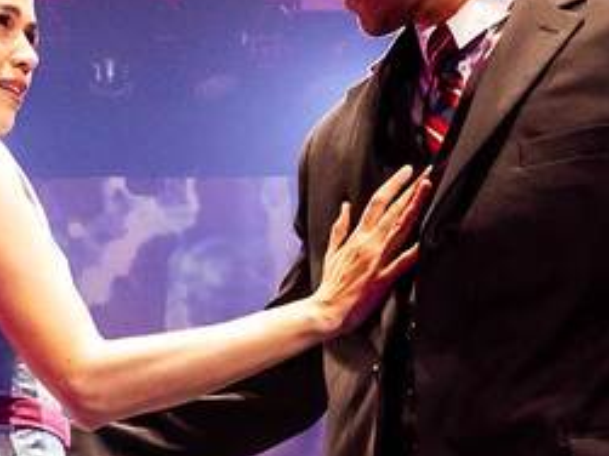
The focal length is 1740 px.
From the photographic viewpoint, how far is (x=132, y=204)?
8.06 metres

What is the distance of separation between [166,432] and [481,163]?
2.33ft

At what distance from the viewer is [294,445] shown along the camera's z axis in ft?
25.5

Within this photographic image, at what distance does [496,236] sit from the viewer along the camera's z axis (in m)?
1.97

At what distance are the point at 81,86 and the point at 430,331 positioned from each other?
20.9 ft

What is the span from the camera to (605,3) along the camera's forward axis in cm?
209

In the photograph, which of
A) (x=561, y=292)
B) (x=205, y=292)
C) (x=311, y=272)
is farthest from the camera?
(x=205, y=292)

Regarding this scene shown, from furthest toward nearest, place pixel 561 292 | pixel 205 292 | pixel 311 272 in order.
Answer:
pixel 205 292, pixel 311 272, pixel 561 292

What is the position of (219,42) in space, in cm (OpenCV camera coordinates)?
(-40, -86, 810)

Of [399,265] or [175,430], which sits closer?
[399,265]

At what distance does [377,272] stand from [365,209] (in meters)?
0.15

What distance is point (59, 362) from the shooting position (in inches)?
81.3

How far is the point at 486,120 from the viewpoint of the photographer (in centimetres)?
204

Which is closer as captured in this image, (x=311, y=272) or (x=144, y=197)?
(x=311, y=272)

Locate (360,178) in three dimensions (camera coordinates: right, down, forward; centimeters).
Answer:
(7, -6, 225)

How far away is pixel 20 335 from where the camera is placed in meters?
2.08

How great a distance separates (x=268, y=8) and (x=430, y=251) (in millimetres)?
6124

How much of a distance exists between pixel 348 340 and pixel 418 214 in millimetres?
206

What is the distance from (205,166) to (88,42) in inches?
32.0

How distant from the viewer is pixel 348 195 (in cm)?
229

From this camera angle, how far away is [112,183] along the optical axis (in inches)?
319

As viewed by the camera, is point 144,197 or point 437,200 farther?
point 144,197

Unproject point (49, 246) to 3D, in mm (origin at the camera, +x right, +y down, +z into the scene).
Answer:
(-312, 22, 2111)
